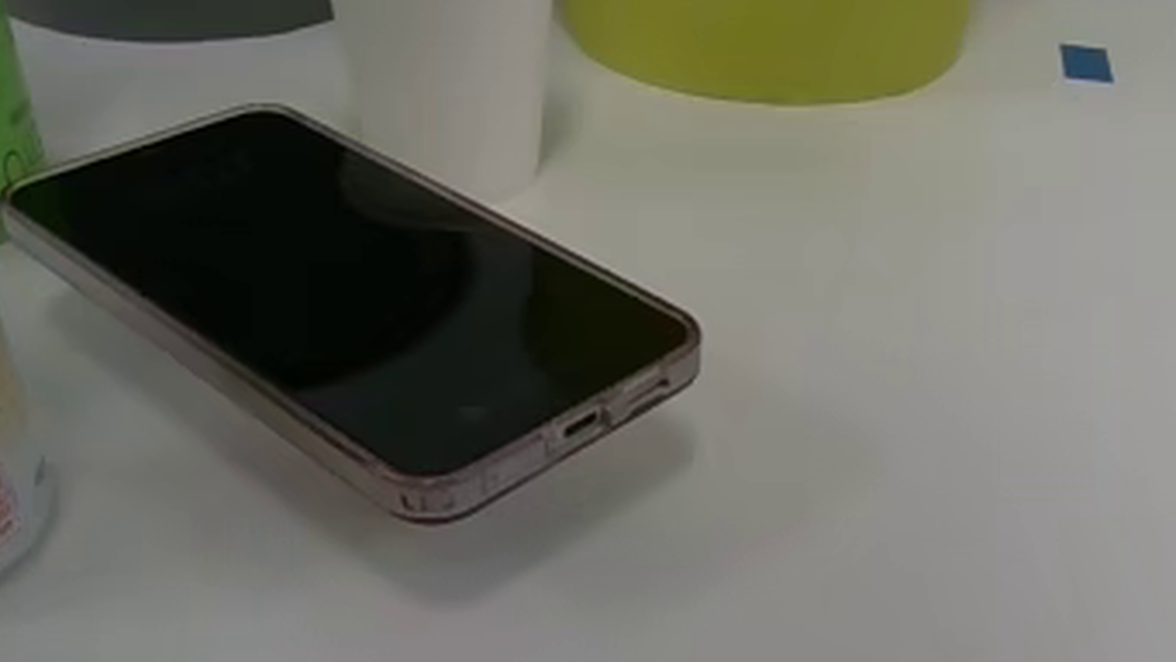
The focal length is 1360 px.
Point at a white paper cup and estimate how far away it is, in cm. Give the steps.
Location: (439, 1)
Endpoints: (334, 16), (547, 37)
Span in the image = √((547 - 334)² + (37 - 16)²) = 214 px
Real span ≈ 5.9 cm
Depth = focal length · real span / span in the image = 1360 · 5.9 / 214 = 37.5 cm
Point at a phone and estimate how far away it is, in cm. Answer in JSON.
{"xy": [429, 353], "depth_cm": 27.2}
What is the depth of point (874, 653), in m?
0.269
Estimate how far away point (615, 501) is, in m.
0.300
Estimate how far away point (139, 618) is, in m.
0.262
